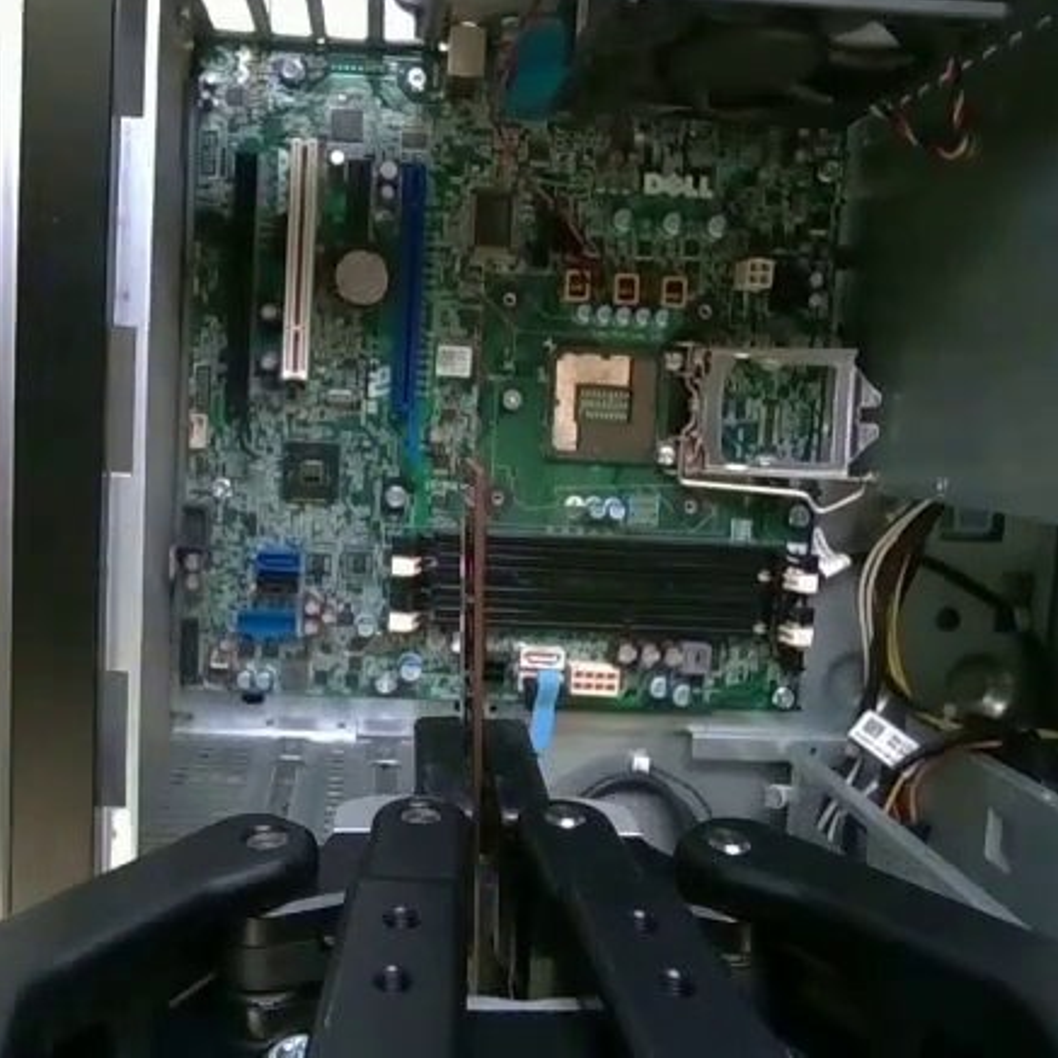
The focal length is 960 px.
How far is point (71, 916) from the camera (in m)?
0.093
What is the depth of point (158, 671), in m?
0.351
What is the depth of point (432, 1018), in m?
0.074
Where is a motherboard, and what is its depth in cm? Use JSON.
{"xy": [582, 318], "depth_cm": 35.8}
